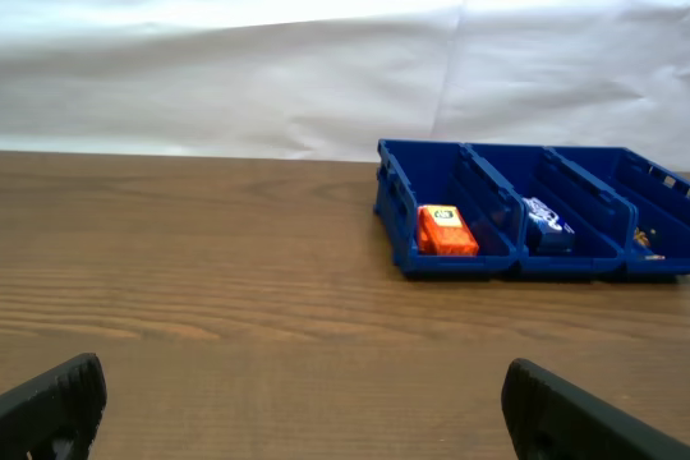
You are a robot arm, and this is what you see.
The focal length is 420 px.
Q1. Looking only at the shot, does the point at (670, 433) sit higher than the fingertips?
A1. No

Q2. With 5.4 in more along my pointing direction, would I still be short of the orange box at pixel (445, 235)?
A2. Yes

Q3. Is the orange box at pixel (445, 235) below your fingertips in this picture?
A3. No

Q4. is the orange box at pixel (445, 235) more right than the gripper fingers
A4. Yes

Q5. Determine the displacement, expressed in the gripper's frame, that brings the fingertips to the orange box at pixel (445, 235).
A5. 4.7 in right; 3.8 in down; 10.6 in forward

